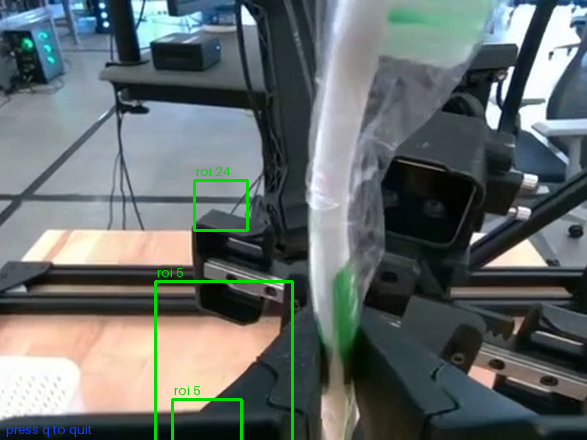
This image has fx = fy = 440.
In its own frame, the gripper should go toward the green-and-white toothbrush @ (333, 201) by 2 millimetres left and 35 millimetres up.
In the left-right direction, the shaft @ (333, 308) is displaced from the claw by 2 millimetres left.
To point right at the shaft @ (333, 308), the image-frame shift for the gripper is up.
